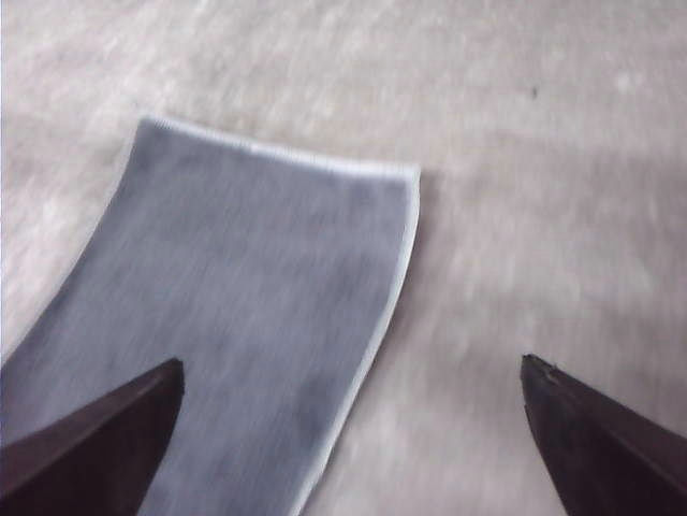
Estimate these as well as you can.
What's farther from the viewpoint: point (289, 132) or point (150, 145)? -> Point (150, 145)
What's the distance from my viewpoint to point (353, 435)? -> 20.8 cm
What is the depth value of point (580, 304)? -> 19.1 cm
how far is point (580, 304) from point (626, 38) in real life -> 13.3 cm
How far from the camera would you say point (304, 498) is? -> 20.6 cm
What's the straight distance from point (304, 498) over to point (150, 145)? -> 26.6 cm
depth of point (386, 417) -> 20.5 cm
